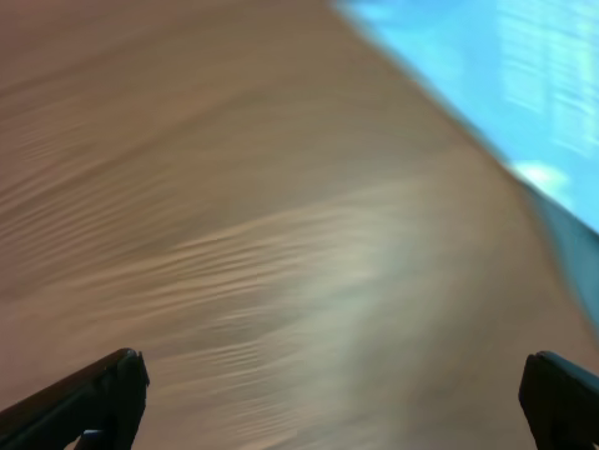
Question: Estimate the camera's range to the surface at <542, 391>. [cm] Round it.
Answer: About 8 cm from the camera.

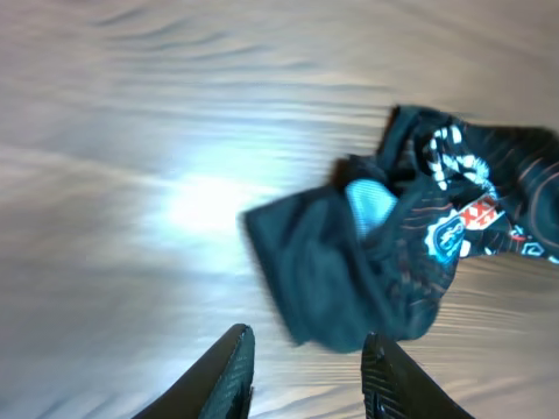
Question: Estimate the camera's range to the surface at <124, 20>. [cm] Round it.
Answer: About 29 cm from the camera.

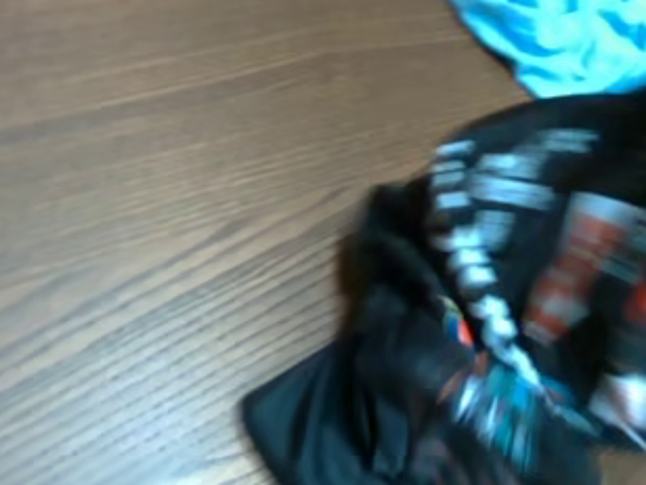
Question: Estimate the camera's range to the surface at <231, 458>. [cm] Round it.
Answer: About 35 cm from the camera.

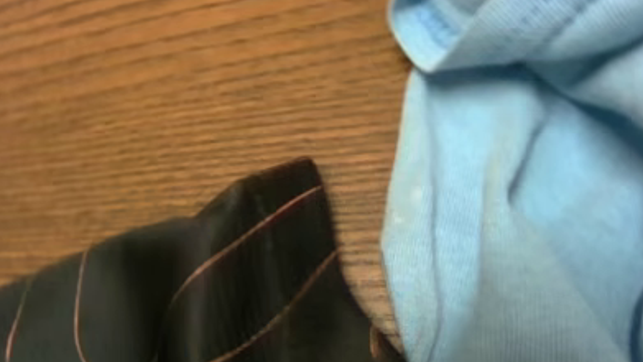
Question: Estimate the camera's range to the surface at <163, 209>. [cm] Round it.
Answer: About 15 cm from the camera.

